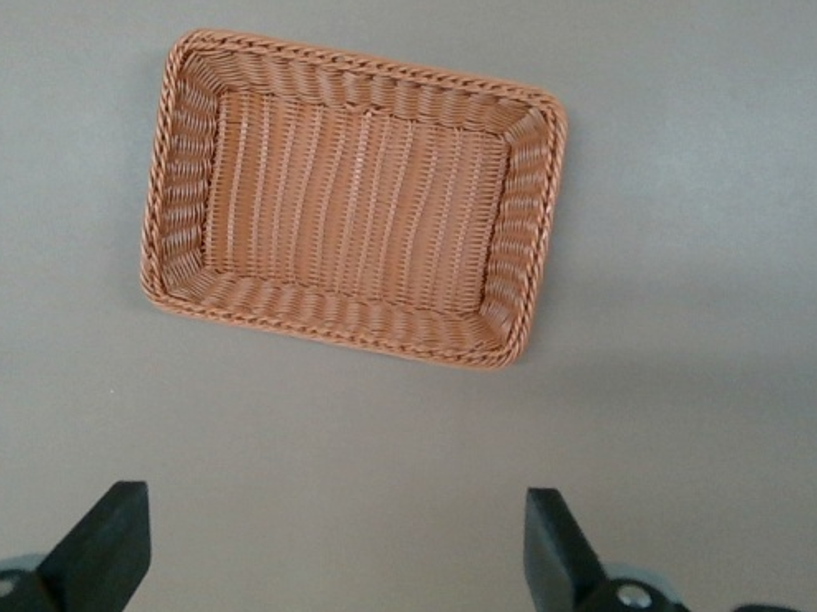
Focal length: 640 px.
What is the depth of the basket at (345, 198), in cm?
54.9
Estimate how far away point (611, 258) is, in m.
0.611
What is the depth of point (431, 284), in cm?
61.2
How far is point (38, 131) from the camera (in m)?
0.607
